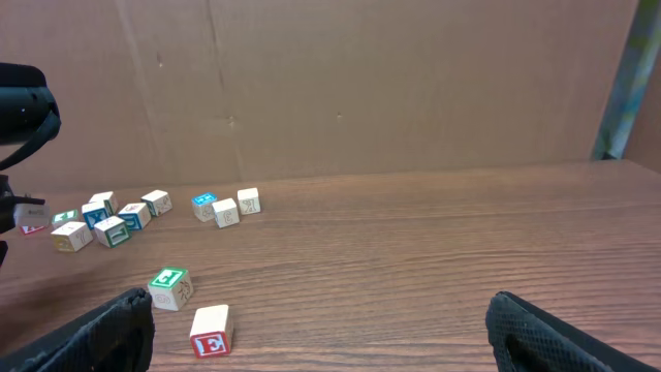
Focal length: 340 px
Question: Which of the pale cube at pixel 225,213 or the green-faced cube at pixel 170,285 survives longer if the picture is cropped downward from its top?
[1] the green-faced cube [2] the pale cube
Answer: [1]

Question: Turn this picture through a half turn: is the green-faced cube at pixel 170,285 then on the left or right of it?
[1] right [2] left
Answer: [1]

